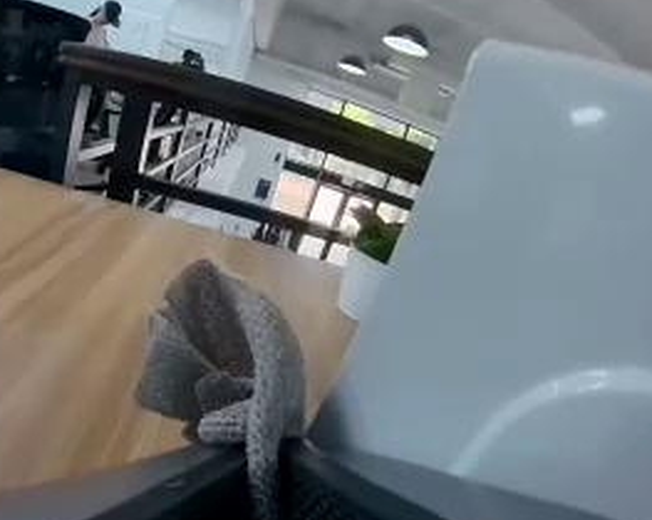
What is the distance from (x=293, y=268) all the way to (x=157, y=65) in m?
0.472

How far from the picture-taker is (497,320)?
0.071m

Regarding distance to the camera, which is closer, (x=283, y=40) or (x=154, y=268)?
(x=154, y=268)

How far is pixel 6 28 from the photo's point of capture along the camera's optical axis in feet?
1.710

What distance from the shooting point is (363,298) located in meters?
0.522

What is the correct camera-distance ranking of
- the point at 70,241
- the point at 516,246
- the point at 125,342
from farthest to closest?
the point at 70,241, the point at 125,342, the point at 516,246

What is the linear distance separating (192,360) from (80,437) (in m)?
0.184

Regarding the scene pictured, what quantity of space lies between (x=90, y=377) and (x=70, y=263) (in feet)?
0.642

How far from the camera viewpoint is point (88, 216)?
51.8 centimetres

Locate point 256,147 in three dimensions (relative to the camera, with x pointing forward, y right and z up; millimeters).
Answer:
(5089, -964, 1601)

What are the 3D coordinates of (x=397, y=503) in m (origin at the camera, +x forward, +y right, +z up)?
(0.072, 0.016, -0.052)

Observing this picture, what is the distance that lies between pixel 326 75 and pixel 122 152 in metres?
5.930

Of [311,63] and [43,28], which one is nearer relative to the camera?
[43,28]

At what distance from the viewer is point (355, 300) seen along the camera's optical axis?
53.0cm

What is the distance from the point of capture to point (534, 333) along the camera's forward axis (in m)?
0.067

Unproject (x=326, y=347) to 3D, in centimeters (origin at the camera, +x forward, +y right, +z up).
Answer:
(43.9, 0.1, -10.5)

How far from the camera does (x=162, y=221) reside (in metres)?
0.611

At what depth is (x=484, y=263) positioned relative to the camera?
0.234 ft

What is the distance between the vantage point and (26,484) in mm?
162

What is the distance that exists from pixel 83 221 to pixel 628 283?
1.989 feet

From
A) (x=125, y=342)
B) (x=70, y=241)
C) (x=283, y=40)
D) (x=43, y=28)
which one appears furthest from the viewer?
(x=283, y=40)

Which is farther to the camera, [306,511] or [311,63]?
[311,63]

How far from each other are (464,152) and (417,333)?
0.039 meters
